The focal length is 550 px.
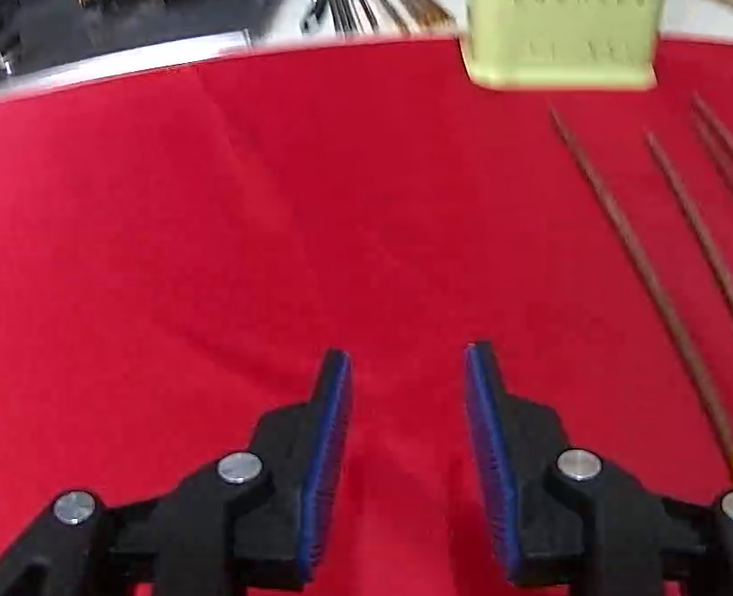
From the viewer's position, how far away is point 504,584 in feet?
0.500

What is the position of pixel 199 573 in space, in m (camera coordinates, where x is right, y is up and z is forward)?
(-0.021, -0.035, 0.061)

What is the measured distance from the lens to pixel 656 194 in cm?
25.8

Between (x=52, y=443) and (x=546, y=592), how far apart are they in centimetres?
19.4

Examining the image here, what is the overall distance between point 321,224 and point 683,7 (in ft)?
1.583

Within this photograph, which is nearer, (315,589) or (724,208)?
(315,589)

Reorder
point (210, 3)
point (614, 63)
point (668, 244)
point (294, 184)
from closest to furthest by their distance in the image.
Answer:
point (668, 244) < point (294, 184) < point (614, 63) < point (210, 3)

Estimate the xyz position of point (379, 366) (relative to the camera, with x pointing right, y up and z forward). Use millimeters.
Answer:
(5, -27, 211)

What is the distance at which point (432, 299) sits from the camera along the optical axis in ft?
0.755

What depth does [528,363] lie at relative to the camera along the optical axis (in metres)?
0.205

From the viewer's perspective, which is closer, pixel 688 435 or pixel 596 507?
pixel 596 507

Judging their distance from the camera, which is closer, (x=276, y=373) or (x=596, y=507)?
(x=596, y=507)

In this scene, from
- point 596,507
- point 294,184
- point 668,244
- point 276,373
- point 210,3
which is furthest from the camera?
point 210,3

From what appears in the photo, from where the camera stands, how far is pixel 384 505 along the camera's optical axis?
0.175 metres

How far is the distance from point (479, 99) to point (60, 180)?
0.285m

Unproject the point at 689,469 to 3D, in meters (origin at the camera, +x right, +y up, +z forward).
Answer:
(0.114, -0.065, 0.165)

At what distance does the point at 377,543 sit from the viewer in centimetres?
16.6

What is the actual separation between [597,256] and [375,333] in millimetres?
108

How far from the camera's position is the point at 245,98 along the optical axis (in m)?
0.359

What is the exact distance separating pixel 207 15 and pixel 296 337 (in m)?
0.408

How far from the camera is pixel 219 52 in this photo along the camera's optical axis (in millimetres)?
416

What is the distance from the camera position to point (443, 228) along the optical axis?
0.846ft

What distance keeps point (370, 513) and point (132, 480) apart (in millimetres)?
90
